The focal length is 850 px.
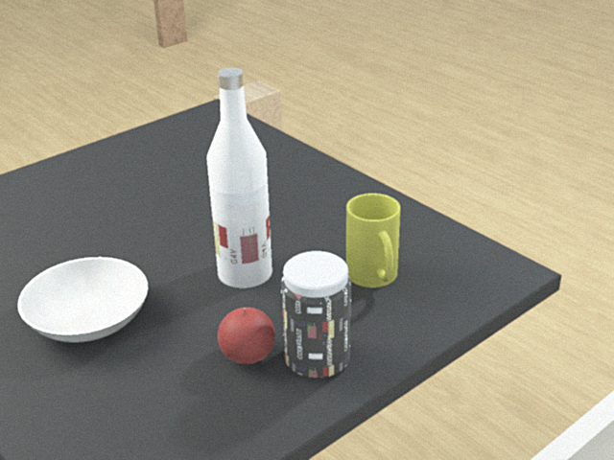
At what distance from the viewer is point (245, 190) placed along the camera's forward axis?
109.5 centimetres

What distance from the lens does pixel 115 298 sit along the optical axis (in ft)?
3.782

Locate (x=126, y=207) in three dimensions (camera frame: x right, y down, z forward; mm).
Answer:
(-289, -36, 1364)

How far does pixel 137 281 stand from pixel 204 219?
21.5cm

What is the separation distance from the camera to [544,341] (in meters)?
2.274

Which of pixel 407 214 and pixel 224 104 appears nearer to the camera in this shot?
pixel 224 104

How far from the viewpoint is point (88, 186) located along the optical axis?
1424 millimetres

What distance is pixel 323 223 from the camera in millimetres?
1312

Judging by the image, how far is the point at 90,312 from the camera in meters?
1.131

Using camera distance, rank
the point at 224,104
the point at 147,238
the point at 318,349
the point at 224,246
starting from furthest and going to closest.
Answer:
1. the point at 147,238
2. the point at 224,246
3. the point at 224,104
4. the point at 318,349

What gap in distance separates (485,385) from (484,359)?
0.097 meters

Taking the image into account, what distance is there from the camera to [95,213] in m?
1.352

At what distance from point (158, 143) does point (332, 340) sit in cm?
69.9

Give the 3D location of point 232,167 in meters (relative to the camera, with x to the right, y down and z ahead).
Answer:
(-0.094, -0.079, 1.076)

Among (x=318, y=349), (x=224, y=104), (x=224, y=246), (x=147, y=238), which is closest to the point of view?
(x=318, y=349)

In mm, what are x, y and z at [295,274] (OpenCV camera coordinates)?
(-13, 51, 969)

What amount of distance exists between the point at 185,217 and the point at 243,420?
0.454 m

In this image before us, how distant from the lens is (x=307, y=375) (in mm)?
1015

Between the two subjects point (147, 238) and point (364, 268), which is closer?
point (364, 268)

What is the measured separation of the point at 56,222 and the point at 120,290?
24.1 cm

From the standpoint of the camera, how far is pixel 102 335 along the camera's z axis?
3.469 feet

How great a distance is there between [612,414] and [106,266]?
0.693m

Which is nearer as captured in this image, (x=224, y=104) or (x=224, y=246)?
(x=224, y=104)
